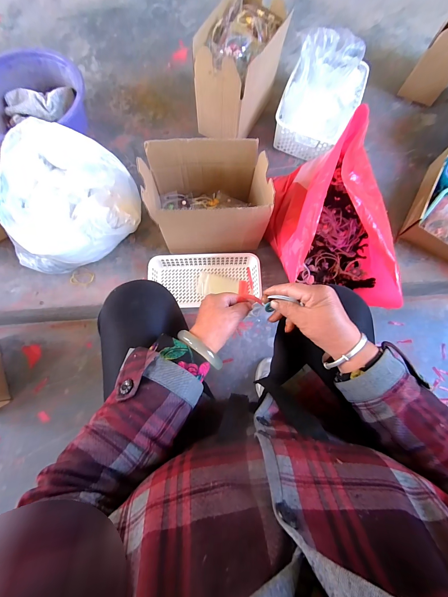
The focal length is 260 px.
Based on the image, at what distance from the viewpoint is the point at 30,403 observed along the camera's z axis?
2.477 feet

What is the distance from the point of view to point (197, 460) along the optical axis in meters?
0.242

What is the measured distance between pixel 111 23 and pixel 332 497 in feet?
4.361

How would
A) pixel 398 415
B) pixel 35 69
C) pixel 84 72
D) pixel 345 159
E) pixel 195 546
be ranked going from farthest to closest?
pixel 84 72 > pixel 35 69 > pixel 345 159 > pixel 398 415 > pixel 195 546

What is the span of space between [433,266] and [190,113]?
2.639 feet

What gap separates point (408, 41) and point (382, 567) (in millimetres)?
1368

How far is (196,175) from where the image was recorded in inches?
22.99

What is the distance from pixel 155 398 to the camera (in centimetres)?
29.8

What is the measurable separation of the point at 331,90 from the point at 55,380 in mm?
1152

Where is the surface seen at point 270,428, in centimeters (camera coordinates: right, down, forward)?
(5.4, 15.1, 30.3)

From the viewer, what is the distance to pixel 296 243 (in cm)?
47.6

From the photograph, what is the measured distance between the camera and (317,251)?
23.46 inches

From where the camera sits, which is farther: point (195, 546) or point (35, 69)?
point (35, 69)

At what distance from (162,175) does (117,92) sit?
458 mm

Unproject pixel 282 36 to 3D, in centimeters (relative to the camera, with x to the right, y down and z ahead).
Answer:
(13.7, -61.6, 61.0)

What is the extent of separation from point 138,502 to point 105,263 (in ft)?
1.866

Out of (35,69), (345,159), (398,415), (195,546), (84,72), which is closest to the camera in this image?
(195,546)

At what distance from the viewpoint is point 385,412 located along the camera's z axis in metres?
0.293

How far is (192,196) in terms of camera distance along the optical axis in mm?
632

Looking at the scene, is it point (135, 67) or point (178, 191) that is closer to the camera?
point (178, 191)

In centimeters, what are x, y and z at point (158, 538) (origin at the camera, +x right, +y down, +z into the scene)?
(-4.6, 16.9, 18.3)

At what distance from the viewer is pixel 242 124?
0.669 meters
